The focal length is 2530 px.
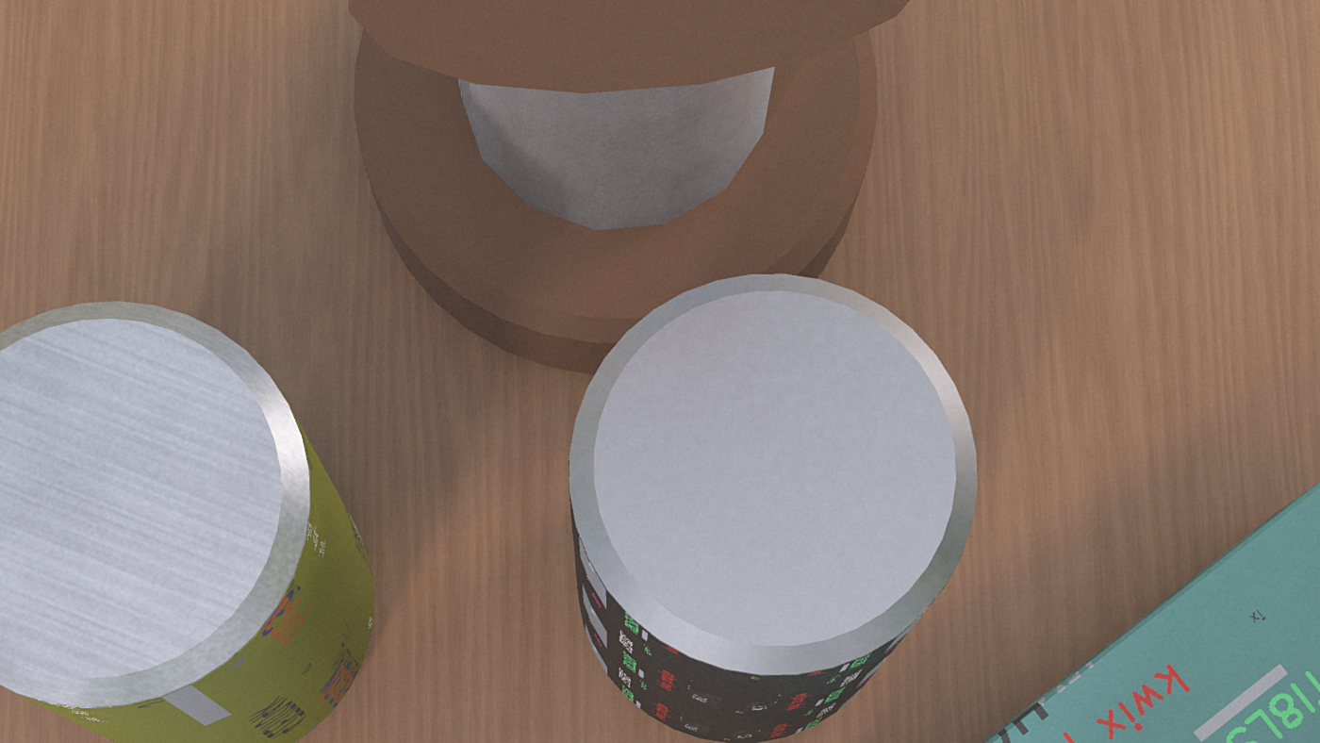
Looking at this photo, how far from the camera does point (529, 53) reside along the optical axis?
1.211ft

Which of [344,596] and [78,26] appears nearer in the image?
[344,596]

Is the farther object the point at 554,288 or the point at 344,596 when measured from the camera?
the point at 554,288

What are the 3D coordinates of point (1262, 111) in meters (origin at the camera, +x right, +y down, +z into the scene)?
(0.131, -0.056, 0.549)

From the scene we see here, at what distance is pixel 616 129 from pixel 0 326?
16.1 centimetres

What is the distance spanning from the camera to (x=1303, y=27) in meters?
0.554

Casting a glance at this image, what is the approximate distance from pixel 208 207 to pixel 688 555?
18.4cm

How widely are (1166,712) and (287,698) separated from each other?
0.534ft

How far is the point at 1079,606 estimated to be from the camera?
522mm

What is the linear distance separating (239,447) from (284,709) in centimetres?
8.2

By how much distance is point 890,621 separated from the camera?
400mm

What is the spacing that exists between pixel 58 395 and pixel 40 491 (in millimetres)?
16

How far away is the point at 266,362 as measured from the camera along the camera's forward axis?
20.93 inches

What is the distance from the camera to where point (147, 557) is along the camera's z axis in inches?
15.68

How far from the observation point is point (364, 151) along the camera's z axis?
20.07 inches

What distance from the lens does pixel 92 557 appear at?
39.8 cm

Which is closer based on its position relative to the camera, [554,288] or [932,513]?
[932,513]

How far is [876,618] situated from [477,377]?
156mm

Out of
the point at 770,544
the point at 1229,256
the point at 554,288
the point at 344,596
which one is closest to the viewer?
the point at 770,544

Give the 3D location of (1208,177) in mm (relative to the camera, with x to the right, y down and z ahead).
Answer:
(118, -42, 545)

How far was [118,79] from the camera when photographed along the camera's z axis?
54.6 cm

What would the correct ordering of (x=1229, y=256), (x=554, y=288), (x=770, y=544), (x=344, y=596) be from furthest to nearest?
(x=1229, y=256), (x=554, y=288), (x=344, y=596), (x=770, y=544)

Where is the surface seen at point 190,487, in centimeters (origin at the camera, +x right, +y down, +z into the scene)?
(-7.4, 1.8, 40.1)
